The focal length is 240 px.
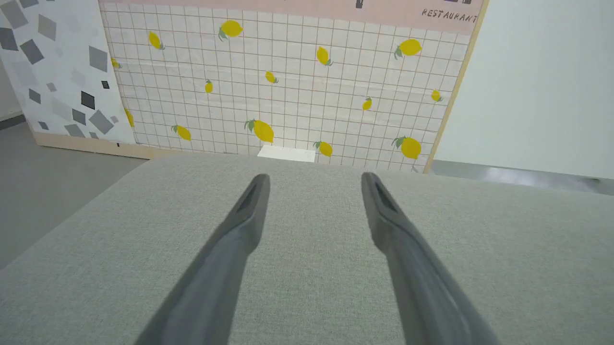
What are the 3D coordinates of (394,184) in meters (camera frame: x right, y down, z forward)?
(0.143, 0.018, 0.387)

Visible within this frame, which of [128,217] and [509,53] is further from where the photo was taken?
[509,53]

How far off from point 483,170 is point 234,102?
1193 millimetres

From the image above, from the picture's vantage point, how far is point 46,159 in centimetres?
98.9

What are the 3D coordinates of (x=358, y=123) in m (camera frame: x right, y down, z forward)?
(0.193, -0.187, 0.875)

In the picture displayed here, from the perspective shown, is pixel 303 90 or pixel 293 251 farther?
pixel 303 90

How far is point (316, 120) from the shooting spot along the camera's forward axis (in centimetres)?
88.2

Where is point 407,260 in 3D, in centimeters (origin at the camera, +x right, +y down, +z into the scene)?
(2.8, 2.5, 6.6)

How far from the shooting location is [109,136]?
99.0 centimetres

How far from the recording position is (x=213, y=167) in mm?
395

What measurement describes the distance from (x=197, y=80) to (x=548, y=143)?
155.0 cm

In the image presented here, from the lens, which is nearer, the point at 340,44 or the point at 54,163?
the point at 340,44

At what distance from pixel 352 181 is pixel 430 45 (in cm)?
62.8

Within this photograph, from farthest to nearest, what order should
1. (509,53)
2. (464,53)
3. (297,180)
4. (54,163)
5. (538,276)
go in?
(54,163)
(509,53)
(464,53)
(297,180)
(538,276)

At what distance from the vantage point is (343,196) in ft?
1.109

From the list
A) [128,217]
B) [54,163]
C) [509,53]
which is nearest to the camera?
[128,217]

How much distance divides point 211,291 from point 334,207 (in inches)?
10.33

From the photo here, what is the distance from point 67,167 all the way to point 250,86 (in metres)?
0.874

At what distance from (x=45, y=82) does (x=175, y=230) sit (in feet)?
3.870

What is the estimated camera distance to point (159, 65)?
814 millimetres

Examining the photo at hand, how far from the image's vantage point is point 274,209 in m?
0.303

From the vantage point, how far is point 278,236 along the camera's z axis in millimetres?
267

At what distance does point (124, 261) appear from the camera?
0.760ft
